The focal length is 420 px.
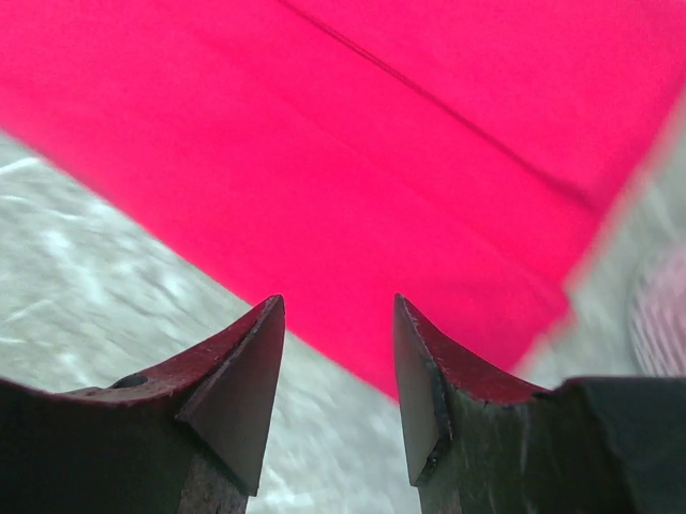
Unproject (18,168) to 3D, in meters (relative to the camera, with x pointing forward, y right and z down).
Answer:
(0.230, -0.184, -0.048)

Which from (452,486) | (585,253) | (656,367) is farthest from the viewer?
(585,253)

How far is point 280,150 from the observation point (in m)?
0.220

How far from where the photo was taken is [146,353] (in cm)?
23.9

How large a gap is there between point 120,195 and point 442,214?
173 mm

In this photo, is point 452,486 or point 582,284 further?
point 582,284

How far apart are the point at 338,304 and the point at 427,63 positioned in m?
0.132

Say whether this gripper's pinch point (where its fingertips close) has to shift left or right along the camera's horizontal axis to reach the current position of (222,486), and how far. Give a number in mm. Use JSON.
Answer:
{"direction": "left", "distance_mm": 20}

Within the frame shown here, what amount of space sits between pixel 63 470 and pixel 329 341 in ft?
0.612

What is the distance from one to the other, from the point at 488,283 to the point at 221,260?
0.143 meters

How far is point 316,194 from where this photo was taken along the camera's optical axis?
0.221 m

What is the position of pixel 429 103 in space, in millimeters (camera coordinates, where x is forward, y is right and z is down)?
(217, 40, -78)

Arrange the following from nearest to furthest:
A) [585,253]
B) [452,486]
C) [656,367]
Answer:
[452,486] < [656,367] < [585,253]

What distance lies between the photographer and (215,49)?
21.6cm

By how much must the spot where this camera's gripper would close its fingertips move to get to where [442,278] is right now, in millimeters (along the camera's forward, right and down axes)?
(74, 53, -6)

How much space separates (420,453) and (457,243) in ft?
0.490

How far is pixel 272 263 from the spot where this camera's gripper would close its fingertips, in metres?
0.085

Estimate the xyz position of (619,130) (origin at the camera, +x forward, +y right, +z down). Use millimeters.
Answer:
(212, 136, -64)

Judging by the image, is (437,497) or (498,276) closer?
(437,497)

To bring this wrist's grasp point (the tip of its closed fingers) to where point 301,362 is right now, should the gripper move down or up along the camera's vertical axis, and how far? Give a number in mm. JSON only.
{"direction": "down", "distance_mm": 42}

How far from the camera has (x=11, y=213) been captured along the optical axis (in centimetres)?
23.3

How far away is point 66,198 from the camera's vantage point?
0.757ft

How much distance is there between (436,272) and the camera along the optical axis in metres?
0.223

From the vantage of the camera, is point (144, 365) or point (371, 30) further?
point (144, 365)

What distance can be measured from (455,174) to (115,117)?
18.1 cm

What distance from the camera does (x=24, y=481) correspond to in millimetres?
38

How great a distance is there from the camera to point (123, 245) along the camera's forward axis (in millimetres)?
233
